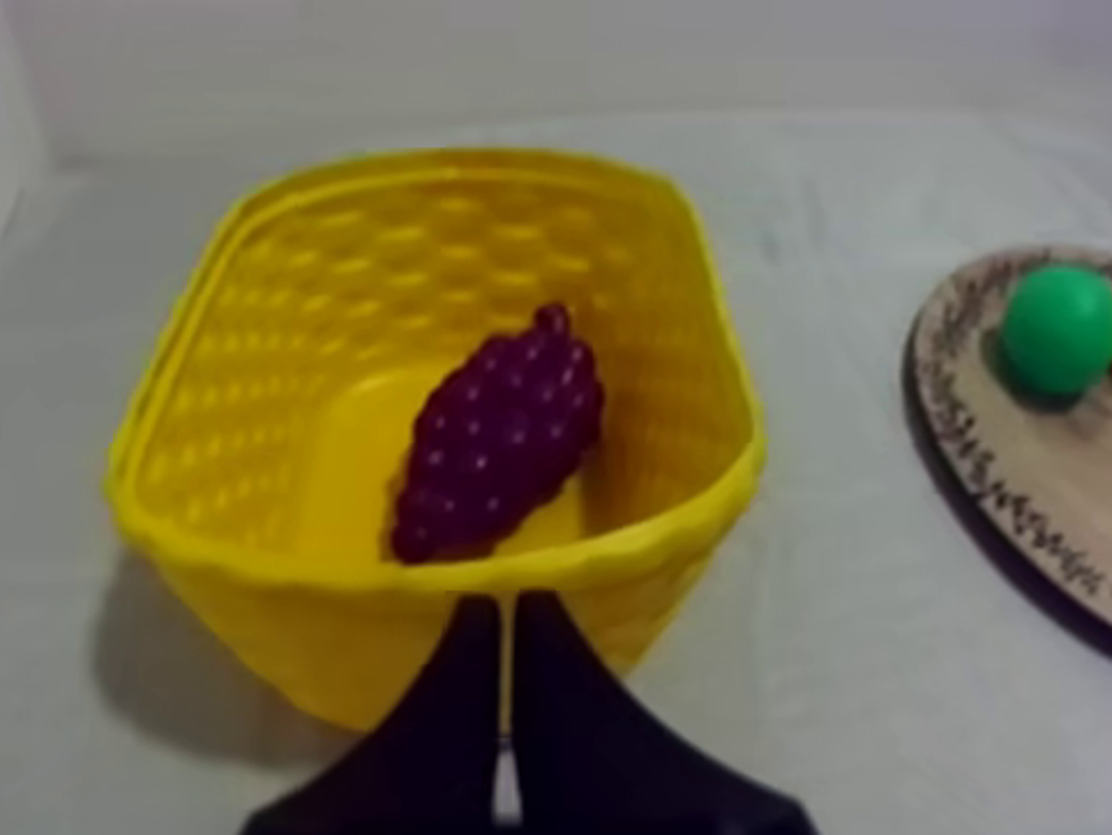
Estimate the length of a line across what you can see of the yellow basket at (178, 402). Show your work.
Real size: about 19.4 cm
Edge pixels: (109, 500), (741, 356)
Apparent size = sqrt((741 - 109)^2 + (500 - 356)^2) = 648 px
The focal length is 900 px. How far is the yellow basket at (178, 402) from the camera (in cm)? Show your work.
Depth = focal length * real size / apparent size = 900 * 19.4 / 648 = 26.9 cm
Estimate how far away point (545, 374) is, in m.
0.364
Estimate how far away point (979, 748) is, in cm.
27.8
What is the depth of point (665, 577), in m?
0.235
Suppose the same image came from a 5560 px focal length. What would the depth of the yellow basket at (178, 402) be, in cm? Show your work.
Depth = focal length * real size / apparent size = 5560 * 19.4 / 648 = 166.5 cm
